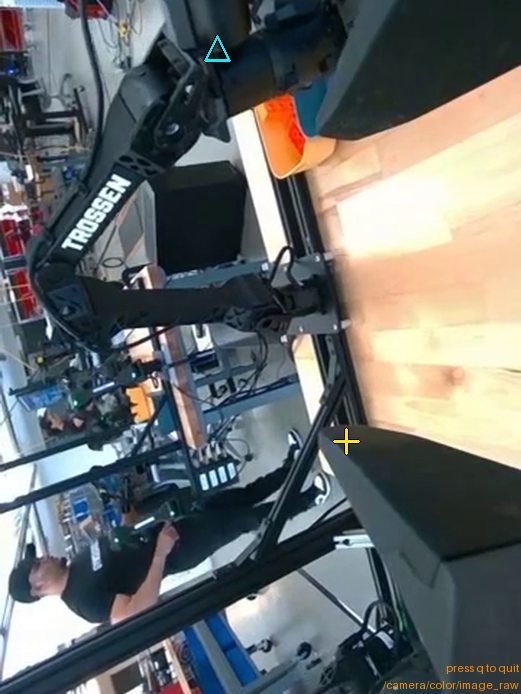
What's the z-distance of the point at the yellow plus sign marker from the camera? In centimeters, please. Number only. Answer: 9.4
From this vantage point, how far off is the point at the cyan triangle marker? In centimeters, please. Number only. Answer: 36.3
